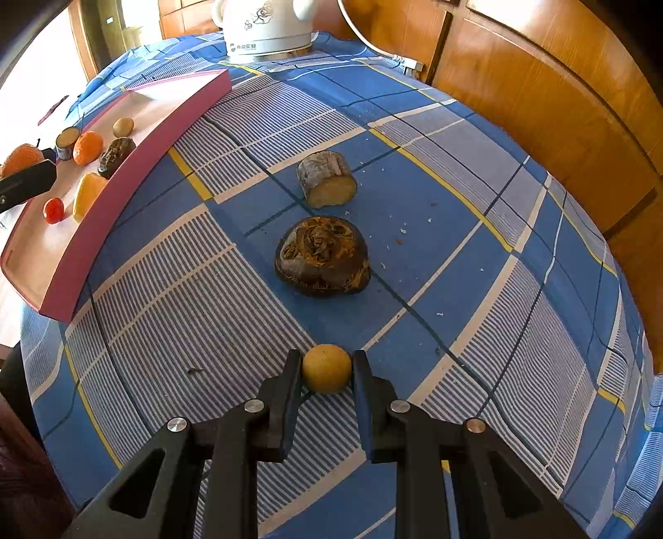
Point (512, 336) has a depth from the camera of 5.4 inches.
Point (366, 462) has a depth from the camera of 4.1 inches.
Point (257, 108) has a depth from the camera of 7.9 inches.
